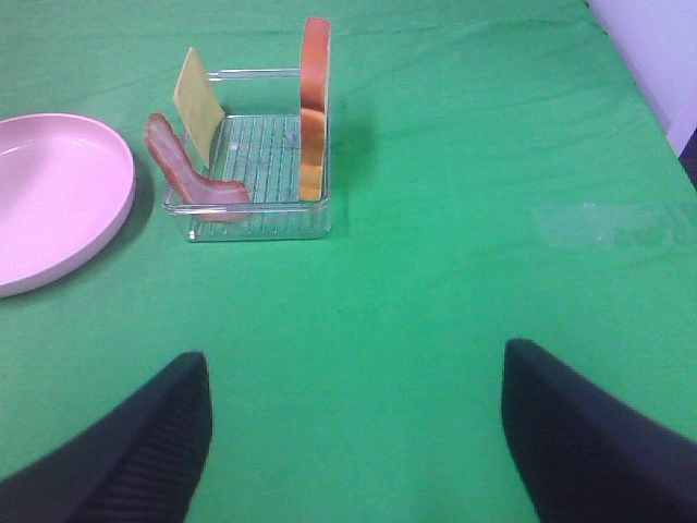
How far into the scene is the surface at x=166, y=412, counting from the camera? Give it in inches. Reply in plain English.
The distance from the camera to the surface at x=166, y=412 is 3.7 inches.
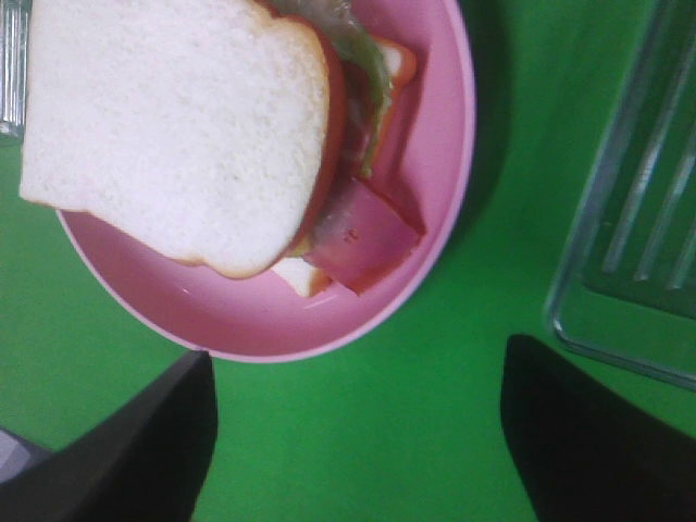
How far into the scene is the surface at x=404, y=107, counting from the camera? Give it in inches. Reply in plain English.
The distance from the camera to the surface at x=404, y=107 is 8.4 inches.
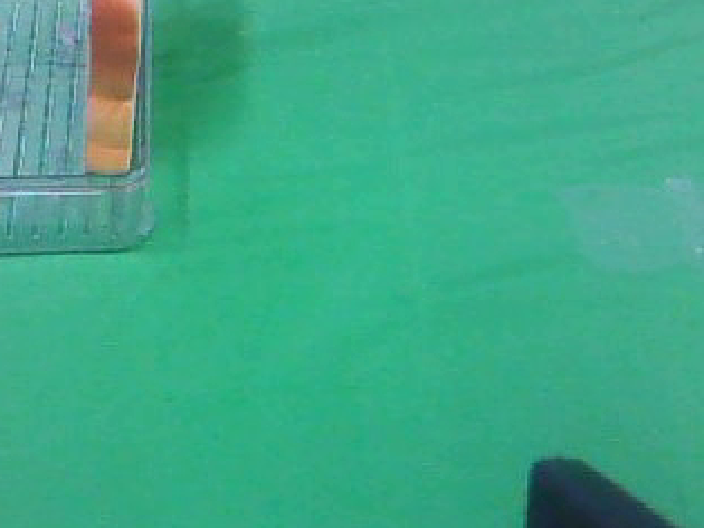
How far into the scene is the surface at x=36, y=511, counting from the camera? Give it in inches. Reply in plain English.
The distance from the camera to the surface at x=36, y=511 is 14.9 inches.
